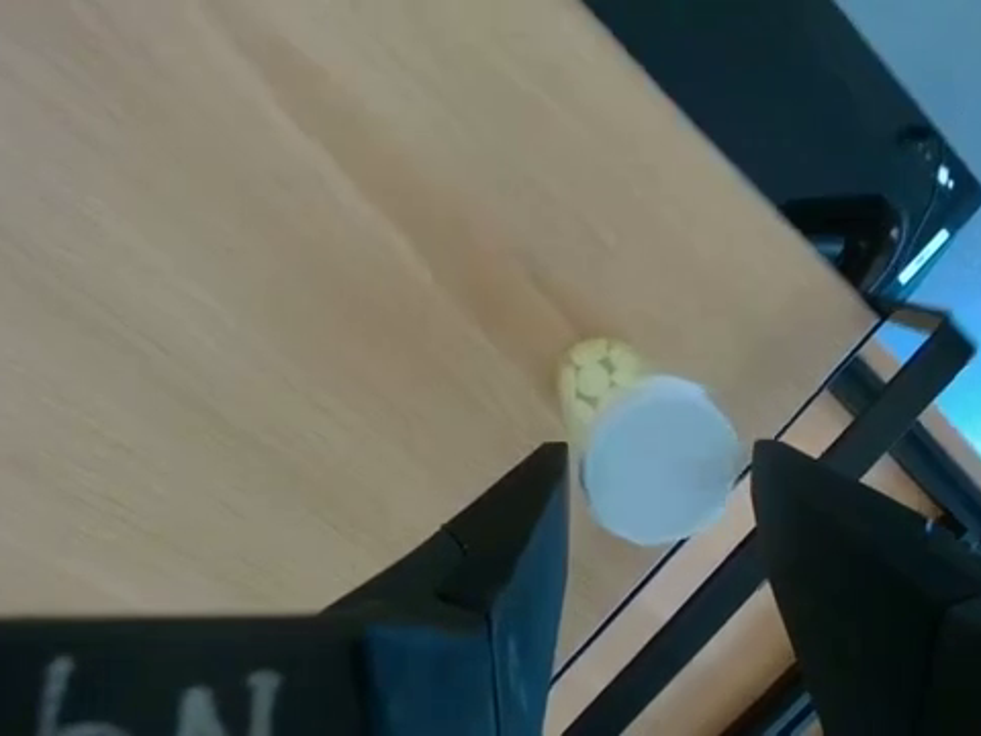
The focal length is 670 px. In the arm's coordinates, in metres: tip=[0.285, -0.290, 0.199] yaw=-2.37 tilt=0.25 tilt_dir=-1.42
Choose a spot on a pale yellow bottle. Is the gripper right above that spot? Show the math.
Pale yellow bottle: at (636, 442)
Going straight down, the gripper lands at: (654, 480)
Gap right in the image ≈ -0.006 m
Gap up in the image ≈ 0.008 m
Image right, in the arm's axes = (cos(yaw), sin(yaw)) = (cos(-2.37), sin(-2.37)) = (-0.717, -0.697)
Image up, in the arm's axes = (-sin(yaw), cos(yaw)) = (0.697, -0.717)
Move = gap right × image right + gap up × image up = -0.006 × (-0.717, -0.697) + 0.008 × (0.697, -0.717) = (0.010, -0.002) m
Goal = tip + move = (0.285, -0.290) + (0.010, -0.002) = (0.295, -0.292) m
Length of the move = √(0.010² + (-0.002)²) = 0.010 m
Lined up (within 0.02 m)? 0.010 < 0.02, so yes
